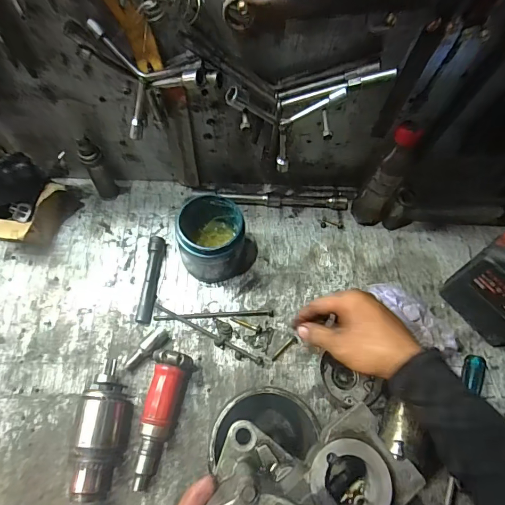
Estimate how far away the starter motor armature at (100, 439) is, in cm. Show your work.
Edge pixels: (112, 358), (92, 502)
Actual span across the line of sight ≈ 17.3 cm
Apparent span = √((112 - 92)² + (502 - 358)²) = 145 px
Focal length ≈ 380 px
Depth = focal length · actual span / apparent span = 380 · 17.3 / 145 = 45.3 cm
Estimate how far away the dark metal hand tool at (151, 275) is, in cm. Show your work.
Edge pixels: (159, 236), (143, 325)
Actual span across the line of sight ≈ 13.1 cm
Apparent span = √((159 - 143)² + (325 - 236)²) = 90 px
Depth = focal length · actual span / apparent span = 380 · 13.1 / 90 = 55.3 cm
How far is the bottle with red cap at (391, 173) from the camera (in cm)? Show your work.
Edge pixels: (417, 127), (359, 224)
Actual span across the line of sight ≈ 16.7 cm
Apparent span = √((417 - 359)² + (224 - 127)²) = 113 px
Depth = focal length · actual span / apparent span = 380 · 16.7 / 113 = 56.2 cm
